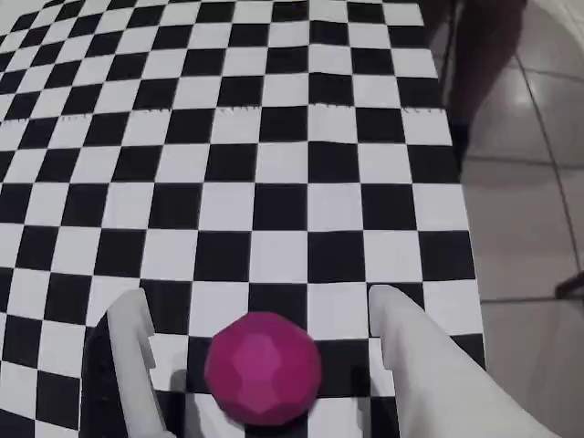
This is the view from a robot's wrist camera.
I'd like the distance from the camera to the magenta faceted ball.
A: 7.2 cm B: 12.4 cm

B

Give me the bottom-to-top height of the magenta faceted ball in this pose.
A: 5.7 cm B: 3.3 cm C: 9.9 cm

B

